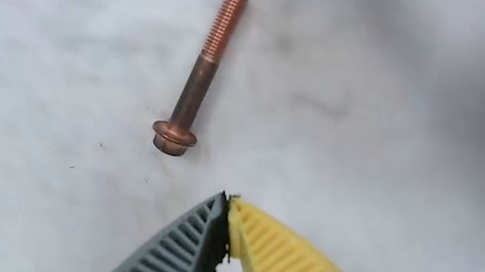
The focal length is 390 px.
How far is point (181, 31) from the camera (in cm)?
17.3
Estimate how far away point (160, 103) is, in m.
0.18
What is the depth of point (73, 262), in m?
0.22
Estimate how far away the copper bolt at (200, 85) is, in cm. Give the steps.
Actual size: about 7.5 cm
Endpoints: (164, 152), (245, 6)
Size in the image = sqrt((245 - 164)^2 + (152 - 6)^2) = 167 px
Distance from the camera = focal length * actual size / size in the image = 390 * 7.5 / 167 = 17.5 cm
